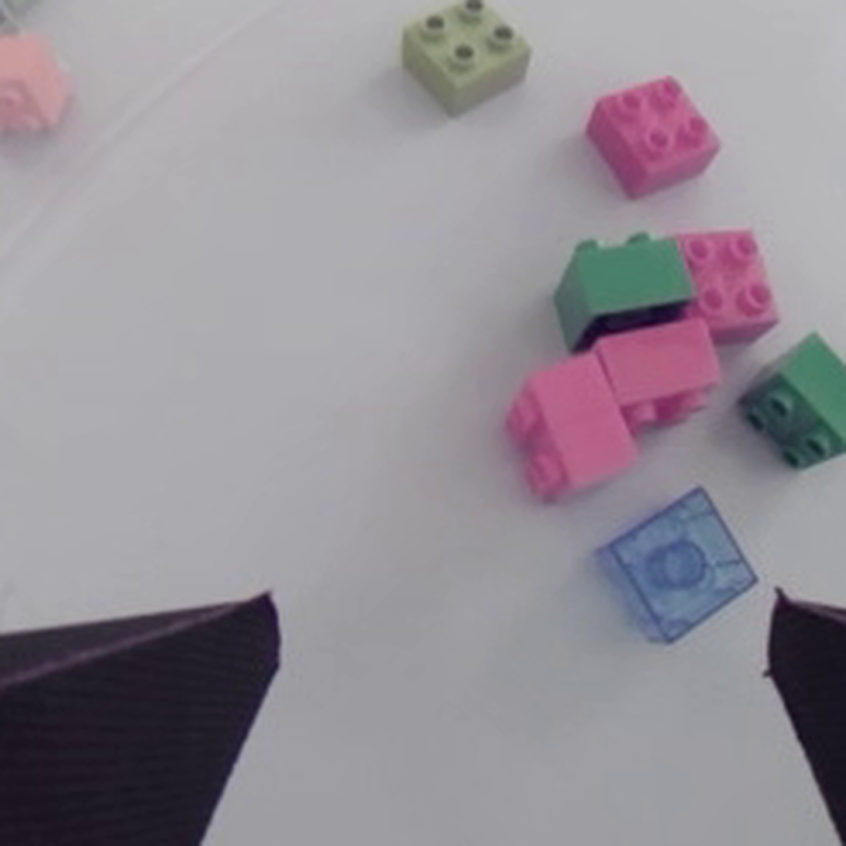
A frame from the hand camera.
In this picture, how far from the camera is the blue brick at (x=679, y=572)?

about 200 millimeters

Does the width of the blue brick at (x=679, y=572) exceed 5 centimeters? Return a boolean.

false

